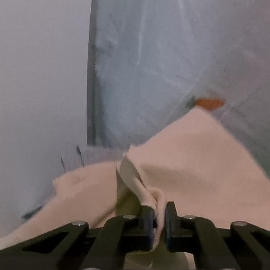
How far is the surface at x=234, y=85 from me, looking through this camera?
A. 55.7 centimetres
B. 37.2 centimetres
B.
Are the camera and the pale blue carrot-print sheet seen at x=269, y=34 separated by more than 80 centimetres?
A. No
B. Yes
A.
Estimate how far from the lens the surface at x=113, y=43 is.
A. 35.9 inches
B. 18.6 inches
B.
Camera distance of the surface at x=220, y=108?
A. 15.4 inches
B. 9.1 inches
A.
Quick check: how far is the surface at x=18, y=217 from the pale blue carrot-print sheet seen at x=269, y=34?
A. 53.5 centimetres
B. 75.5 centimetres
A.
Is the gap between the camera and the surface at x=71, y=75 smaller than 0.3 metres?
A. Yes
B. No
B.
